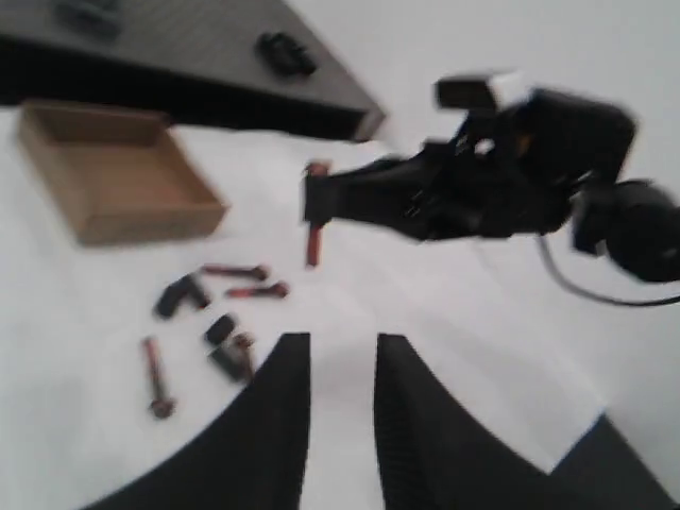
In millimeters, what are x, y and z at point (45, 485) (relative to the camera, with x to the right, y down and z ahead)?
(-187, 160, 334)

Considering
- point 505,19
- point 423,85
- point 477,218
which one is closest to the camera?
point 477,218

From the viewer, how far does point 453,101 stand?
0.988 ft

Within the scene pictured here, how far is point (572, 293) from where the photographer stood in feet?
2.750

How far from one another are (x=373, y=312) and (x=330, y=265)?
0.263 ft

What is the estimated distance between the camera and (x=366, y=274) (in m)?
0.693

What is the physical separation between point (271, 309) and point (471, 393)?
0.911ft

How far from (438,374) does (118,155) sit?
0.447 metres

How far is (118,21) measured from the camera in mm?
640

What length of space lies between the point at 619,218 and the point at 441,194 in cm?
13.5

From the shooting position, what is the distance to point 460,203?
12.06 inches

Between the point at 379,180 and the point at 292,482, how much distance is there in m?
0.233

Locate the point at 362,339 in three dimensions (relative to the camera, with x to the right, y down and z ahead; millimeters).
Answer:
(25, 123, 601)

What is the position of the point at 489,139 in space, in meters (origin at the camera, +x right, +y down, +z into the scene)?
(0.084, -0.052, 0.298)

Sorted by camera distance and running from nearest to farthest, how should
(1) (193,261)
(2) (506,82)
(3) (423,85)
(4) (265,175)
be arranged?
(2) (506,82)
(1) (193,261)
(4) (265,175)
(3) (423,85)

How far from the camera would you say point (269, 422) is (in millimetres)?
79

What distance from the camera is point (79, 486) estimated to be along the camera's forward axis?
0.344 m

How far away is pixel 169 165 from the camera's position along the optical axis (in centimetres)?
60.7

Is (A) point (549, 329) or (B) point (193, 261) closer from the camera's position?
(B) point (193, 261)

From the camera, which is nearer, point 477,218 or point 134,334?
point 477,218

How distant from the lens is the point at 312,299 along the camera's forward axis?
23.64 inches

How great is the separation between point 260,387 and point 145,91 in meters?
0.651
